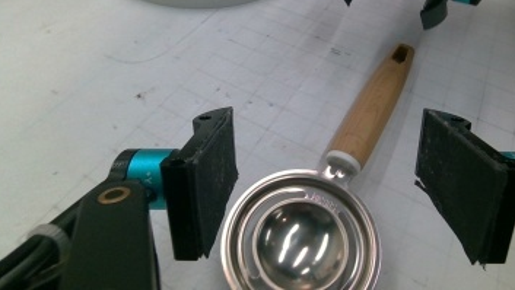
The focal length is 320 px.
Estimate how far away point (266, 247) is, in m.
0.14
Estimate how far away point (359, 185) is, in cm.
18.1
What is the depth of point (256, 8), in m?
0.28
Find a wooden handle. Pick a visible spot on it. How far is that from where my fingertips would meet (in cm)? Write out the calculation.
Where the fingertips would meet: at (323, 135), depth ≈ 11.4 cm
Wooden handle: at (359, 133), depth ≈ 17.9 cm
Forward = object depth - fingertip depth = 17.9 - 11.4 = 6.5 cm
Right of the fingertips ≈ 2.6 cm
Down from the fingertips ≈ 0.3 cm
Total distance = sqrt(forward^2 + right^2 + down^2) = sqrt(6.5^2 + 2.6^2 + 0.3^2) = 7.0 cm
